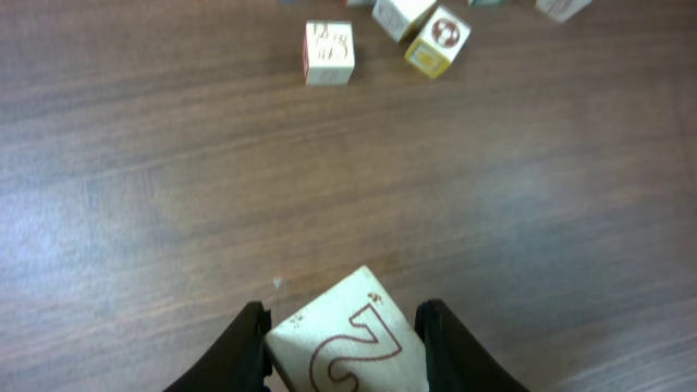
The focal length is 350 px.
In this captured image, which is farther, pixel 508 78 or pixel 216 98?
pixel 508 78

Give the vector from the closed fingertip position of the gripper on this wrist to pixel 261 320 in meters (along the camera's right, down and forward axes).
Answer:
(-0.020, -0.004, -0.011)

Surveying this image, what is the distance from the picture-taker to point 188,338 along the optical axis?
223 mm

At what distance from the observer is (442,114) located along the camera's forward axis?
27.2 cm

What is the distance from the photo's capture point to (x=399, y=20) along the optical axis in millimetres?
250

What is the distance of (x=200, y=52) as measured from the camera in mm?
242

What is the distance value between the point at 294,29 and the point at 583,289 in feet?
0.985

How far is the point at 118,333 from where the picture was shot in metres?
0.216

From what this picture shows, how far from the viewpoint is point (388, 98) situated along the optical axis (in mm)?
265

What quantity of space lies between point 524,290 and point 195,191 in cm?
25.1

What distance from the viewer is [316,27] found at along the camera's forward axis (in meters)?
0.227

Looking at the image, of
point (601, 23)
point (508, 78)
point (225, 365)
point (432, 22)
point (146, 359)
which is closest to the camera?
point (225, 365)

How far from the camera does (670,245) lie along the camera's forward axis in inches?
11.82

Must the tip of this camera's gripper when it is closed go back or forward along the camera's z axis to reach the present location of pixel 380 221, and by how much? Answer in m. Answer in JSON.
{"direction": "forward", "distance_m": 0.159}

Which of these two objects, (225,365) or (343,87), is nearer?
(225,365)

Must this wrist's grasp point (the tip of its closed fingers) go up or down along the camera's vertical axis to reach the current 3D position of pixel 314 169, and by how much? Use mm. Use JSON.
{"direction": "up", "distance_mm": 53}

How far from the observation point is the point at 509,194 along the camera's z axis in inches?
10.86

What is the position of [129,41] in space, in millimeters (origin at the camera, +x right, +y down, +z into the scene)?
(-147, -104, 234)

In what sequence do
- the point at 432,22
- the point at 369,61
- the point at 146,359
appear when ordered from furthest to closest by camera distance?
the point at 369,61 → the point at 432,22 → the point at 146,359

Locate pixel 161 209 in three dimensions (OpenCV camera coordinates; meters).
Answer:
(-0.121, 0.008, 0.228)

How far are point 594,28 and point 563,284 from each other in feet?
0.737

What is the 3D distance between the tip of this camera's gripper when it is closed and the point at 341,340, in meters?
0.008

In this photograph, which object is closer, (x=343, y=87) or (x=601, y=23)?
(x=343, y=87)

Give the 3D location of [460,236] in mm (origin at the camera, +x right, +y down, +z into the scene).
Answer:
(83, 30, 264)

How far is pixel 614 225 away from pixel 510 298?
115 millimetres

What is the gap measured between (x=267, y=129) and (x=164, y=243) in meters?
0.100

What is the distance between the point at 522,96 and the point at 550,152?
2.03 inches
